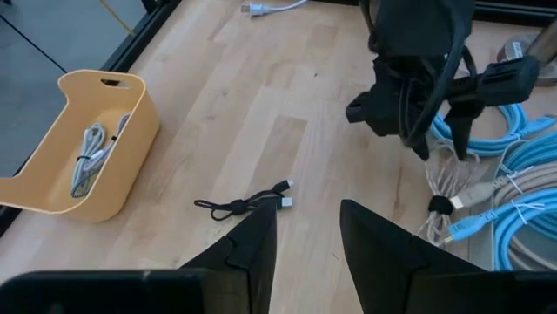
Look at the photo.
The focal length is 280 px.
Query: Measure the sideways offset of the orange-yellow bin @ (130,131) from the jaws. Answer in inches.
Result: Left: 8.0 inches
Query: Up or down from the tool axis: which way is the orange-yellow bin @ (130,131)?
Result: Down
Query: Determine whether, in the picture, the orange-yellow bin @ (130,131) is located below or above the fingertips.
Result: Above
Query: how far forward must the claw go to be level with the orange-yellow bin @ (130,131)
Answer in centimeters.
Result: 25.5 centimeters
